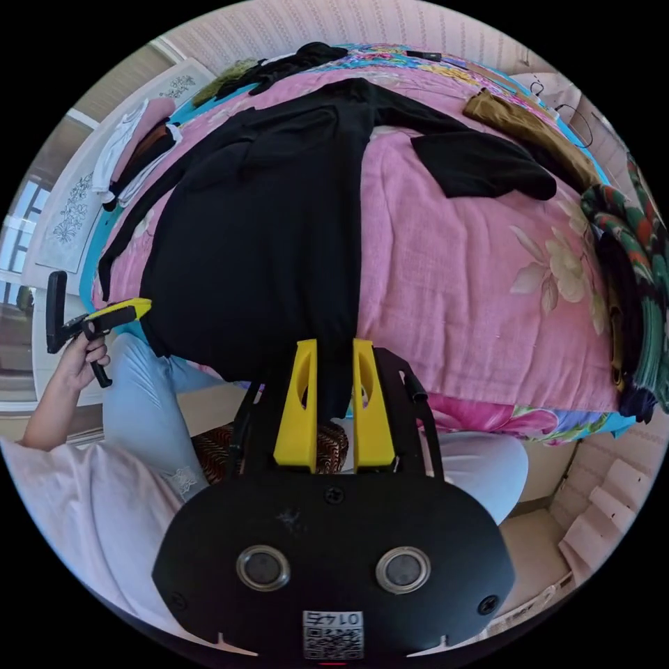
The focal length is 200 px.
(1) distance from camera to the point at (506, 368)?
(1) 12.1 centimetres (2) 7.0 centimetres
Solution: (1)
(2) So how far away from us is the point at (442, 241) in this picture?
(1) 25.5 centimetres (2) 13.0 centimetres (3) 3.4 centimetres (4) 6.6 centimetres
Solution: (2)
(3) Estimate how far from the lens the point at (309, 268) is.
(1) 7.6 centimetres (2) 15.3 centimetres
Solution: (2)
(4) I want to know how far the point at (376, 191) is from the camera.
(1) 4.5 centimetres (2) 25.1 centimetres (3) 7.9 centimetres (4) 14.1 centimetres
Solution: (4)
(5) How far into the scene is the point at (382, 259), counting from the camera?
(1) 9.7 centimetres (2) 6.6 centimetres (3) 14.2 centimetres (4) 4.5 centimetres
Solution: (3)
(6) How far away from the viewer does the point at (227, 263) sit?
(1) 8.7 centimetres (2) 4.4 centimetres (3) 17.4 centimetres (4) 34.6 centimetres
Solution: (3)
